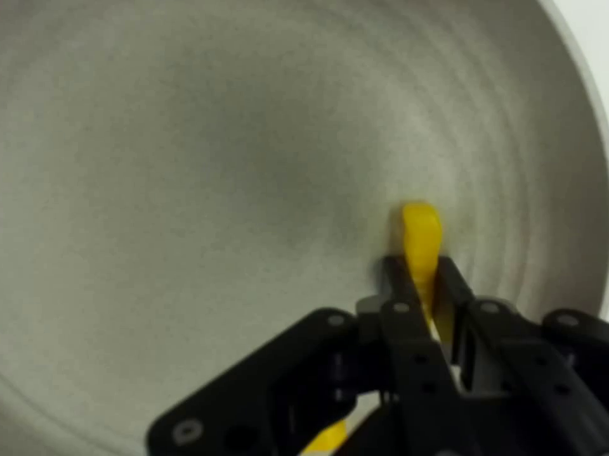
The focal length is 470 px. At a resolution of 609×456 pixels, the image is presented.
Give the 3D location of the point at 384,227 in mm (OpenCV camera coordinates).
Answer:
(28, 0, 163)

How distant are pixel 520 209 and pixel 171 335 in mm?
138

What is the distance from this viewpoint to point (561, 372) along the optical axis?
91 millimetres

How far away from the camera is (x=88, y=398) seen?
7.91 inches

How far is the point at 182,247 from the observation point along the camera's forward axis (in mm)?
172

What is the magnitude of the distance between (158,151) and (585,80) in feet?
0.427

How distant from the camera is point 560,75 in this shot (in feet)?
0.414

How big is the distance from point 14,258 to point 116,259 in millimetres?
37

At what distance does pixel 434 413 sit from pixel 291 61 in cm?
10.9

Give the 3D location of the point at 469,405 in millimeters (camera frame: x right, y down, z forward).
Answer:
(33, 35, 90)

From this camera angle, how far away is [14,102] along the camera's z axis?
0.153 metres

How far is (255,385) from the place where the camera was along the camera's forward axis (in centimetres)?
9.7

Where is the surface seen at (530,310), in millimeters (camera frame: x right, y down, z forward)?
(81, 29, 162)

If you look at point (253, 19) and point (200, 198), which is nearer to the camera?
point (253, 19)

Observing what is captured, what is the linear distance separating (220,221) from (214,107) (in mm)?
40

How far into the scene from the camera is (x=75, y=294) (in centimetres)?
18.2

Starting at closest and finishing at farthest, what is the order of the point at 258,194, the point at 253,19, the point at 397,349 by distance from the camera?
the point at 397,349 → the point at 253,19 → the point at 258,194

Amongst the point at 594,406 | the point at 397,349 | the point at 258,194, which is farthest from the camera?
the point at 258,194

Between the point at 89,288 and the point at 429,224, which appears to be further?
the point at 89,288

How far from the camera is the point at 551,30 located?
12.1cm

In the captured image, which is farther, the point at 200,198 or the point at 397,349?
the point at 200,198

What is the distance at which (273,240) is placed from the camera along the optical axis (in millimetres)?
168

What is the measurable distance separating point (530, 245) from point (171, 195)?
0.407 ft
